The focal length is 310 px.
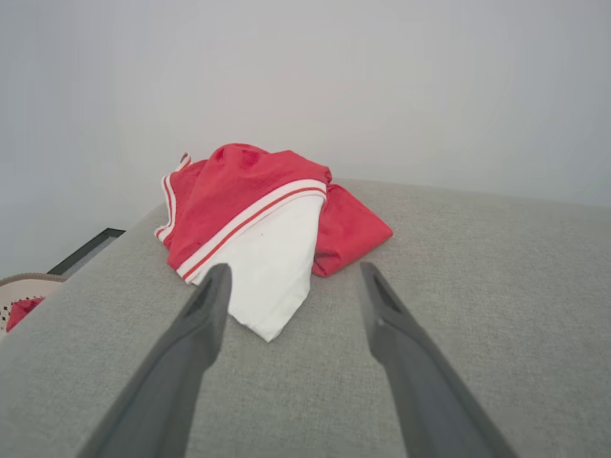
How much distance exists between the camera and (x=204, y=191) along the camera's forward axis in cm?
29.1

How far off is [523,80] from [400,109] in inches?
8.50

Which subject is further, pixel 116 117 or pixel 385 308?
pixel 116 117

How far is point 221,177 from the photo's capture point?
290mm

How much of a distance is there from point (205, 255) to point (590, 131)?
28.45 inches

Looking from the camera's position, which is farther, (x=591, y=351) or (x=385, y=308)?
(x=591, y=351)

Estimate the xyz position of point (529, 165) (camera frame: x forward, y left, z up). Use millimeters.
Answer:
(631, -448, 127)

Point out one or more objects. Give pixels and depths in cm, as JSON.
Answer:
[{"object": "garment", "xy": [256, 220], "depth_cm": 27.7}]

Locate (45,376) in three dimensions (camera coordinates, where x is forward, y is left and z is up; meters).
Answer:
(0.221, 0.191, -0.109)

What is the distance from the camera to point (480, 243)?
0.322 m

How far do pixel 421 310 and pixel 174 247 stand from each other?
0.723ft

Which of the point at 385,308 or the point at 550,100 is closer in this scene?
the point at 385,308

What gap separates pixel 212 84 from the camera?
0.640 m

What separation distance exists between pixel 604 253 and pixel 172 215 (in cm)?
44.3

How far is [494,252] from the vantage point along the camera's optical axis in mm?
311

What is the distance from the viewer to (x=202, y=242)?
0.285 m

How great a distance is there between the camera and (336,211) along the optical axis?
1.073 feet

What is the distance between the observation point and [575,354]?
0.717 feet
